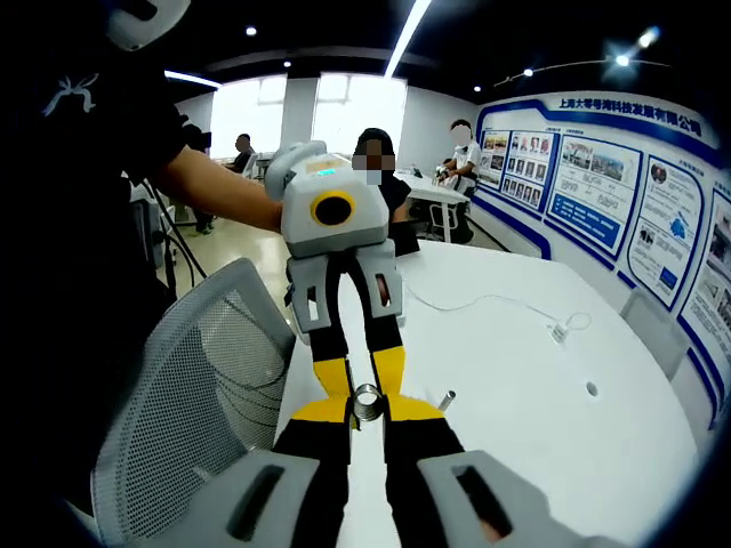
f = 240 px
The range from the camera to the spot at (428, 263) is 710mm.
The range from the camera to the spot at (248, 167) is 3082mm.
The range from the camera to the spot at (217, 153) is 3737mm.
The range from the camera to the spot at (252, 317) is 329mm.
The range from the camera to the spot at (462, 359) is 391mm.
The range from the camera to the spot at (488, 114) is 3247mm.
